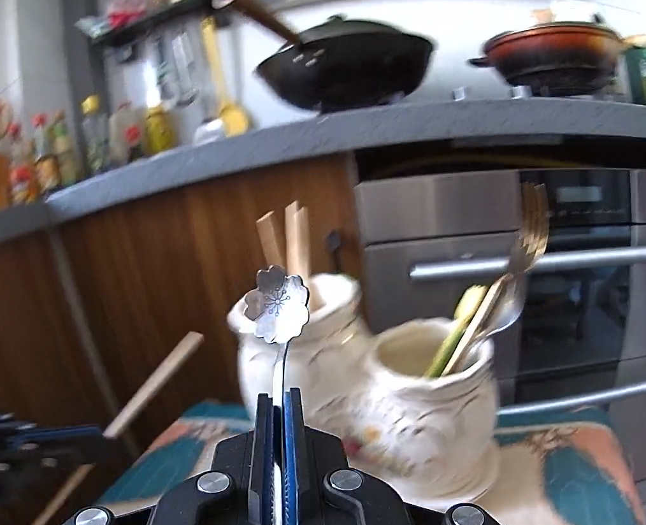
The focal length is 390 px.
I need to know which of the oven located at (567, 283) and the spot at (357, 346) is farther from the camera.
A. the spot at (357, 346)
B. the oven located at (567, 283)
B

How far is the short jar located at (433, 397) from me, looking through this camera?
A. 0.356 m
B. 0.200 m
B

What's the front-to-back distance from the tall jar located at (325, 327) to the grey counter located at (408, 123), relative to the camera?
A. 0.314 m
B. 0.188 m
B

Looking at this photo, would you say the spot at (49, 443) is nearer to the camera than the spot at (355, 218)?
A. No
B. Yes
B

